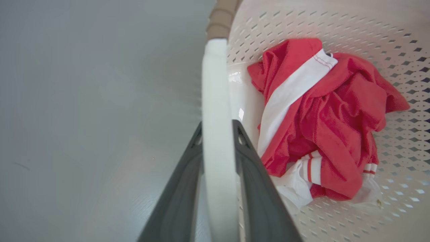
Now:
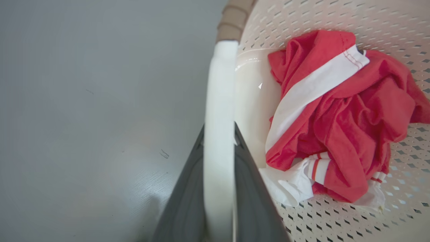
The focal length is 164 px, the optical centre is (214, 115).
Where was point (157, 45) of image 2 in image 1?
[157, 84]
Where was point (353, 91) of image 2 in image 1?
moved
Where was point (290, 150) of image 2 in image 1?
moved
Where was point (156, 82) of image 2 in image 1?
[158, 145]
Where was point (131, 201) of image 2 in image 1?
out of view
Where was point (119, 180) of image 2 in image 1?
out of view
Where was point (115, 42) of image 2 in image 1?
[86, 86]
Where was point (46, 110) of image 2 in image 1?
out of view
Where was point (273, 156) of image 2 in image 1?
moved
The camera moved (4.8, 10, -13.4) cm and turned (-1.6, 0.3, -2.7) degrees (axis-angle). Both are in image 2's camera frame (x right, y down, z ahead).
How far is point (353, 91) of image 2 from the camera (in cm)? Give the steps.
In image 1: it moved, so can't triangulate
Depth ~ 14.1 cm
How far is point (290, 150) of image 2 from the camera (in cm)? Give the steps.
In image 1: it moved, so can't triangulate
Depth ~ 15.8 cm
